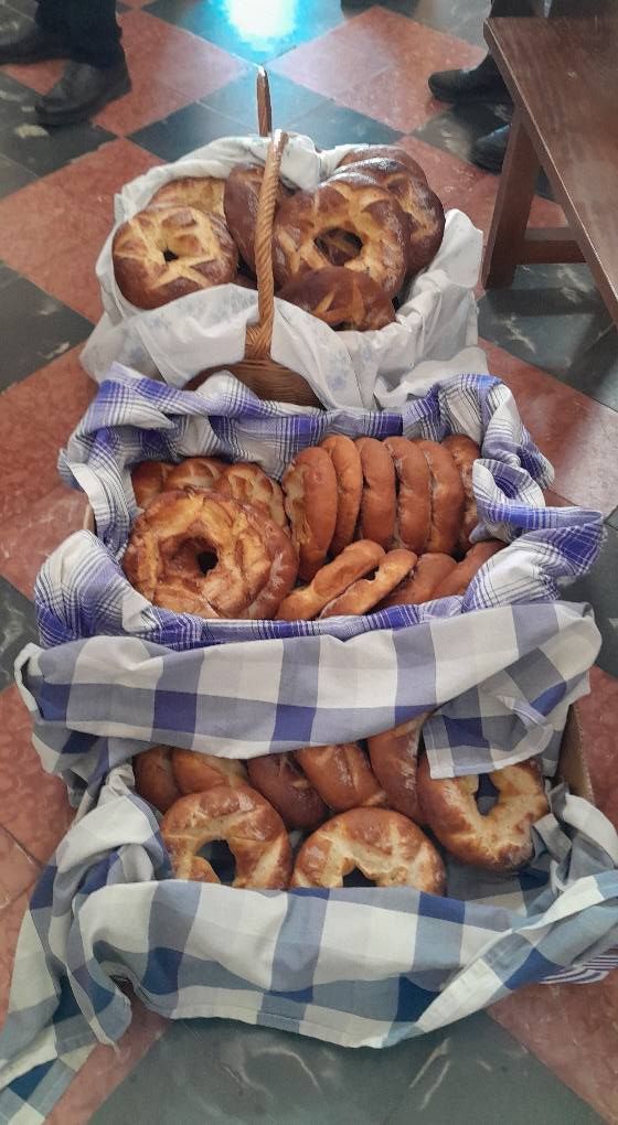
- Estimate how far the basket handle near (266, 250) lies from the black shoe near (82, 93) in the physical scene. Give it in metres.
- 1.04m
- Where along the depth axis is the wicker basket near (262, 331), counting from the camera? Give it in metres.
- 1.50m
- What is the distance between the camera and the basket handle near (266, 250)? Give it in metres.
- 1.45m
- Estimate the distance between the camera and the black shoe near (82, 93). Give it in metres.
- 2.28m
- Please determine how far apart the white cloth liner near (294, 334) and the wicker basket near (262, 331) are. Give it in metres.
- 0.04m
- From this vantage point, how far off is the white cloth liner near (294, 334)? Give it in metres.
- 1.51m
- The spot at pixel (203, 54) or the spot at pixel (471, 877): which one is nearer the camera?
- the spot at pixel (471, 877)
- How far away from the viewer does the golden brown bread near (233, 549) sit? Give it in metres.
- 1.39m
